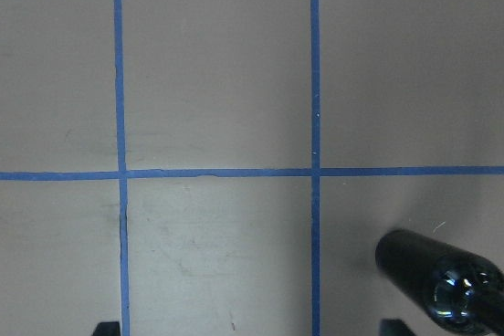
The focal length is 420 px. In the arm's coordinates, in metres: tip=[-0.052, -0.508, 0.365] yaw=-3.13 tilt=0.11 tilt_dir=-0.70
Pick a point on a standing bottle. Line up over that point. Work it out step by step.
Standing bottle: pixel (445, 277)
Spot straight below the gripper: (248, 213)
Offset right in the picture ~ 0.167 m
Offset up in the picture ~ -0.037 m
Picture right, in the arm's axes = (cos(yaw), sin(yaw)) = (cos(-3.13), sin(-3.13)) = (-1.000, -0.012)
Picture up, in the arm's axes = (-sin(yaw), cos(yaw)) = (0.012, -1.000)
Move = offset right * picture right + offset up * picture up = 0.167 * (-1.000, -0.012) + (-0.037) * (0.012, -1.000) = (-0.167, 0.035) m
Target = tip + move = (-0.052, -0.508) + (-0.167, 0.035) = (-0.219, -0.473) m
Length of the move = sqrt((-0.167)**2 + 0.035**2) = 0.171 m
Lined up before the move (within 0.02 m)? 0.171 >= 0.02, so no
